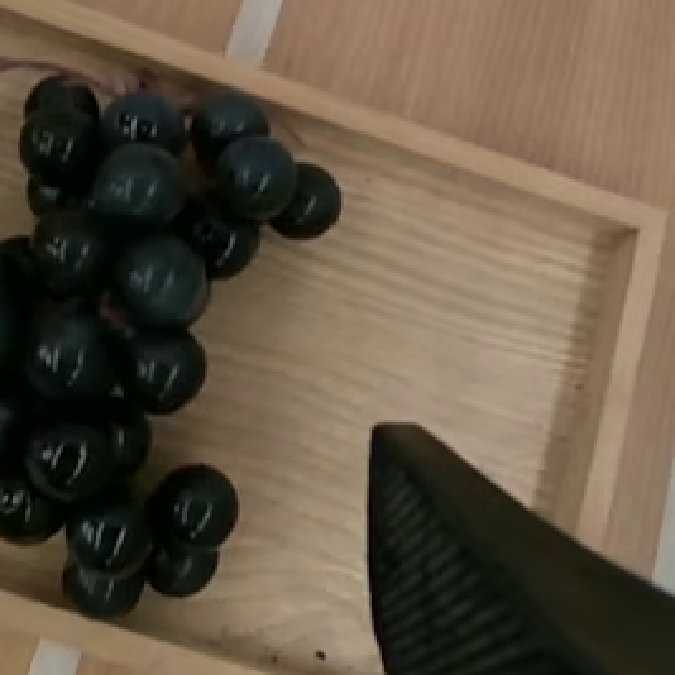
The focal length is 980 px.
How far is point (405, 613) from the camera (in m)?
0.099
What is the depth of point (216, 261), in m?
0.251
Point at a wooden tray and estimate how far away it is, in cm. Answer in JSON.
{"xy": [471, 307], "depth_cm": 28.6}
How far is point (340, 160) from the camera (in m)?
0.291
